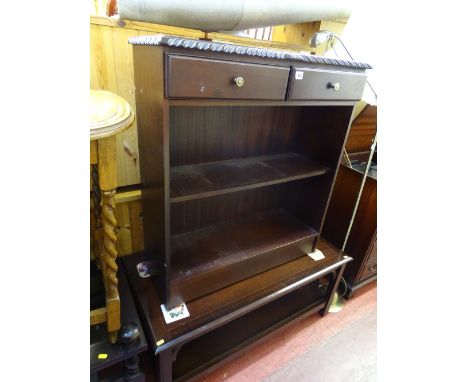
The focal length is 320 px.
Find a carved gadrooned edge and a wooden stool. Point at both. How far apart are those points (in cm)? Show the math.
Carved gadrooned edge: pixel (242, 50), depth: about 104.9 cm
Wooden stool: pixel (104, 192), depth: about 106.6 cm
Difference in the image plane: about 64.7 cm
Depth difference = 106.6 - 104.9 = 1.7 cm
Distance = sqrt(difference in the image plane^2 + depth difference^2) = sqrt(64.7^2 + 1.7^2) = 64.7 cm
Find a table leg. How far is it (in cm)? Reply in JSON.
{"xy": [110, 231], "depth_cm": 113.1}
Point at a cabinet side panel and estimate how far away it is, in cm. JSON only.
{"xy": [153, 156], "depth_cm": 121.2}
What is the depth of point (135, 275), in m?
1.591
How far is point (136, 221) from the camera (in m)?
1.795
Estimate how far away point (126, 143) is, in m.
1.577
